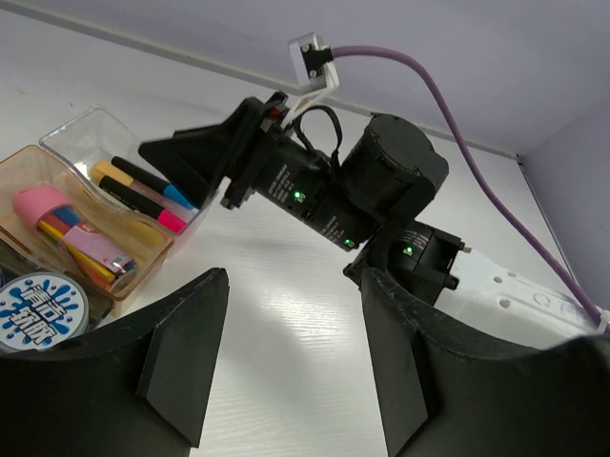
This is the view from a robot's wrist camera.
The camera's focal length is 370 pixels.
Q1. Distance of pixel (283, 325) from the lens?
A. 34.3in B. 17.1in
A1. B. 17.1in

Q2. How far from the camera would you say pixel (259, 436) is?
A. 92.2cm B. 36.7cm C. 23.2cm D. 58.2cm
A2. B. 36.7cm

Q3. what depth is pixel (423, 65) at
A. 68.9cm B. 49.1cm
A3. A. 68.9cm

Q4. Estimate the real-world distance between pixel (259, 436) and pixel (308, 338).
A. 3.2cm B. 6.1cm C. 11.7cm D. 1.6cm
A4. C. 11.7cm

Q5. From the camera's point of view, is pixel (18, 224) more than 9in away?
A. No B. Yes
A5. B. Yes

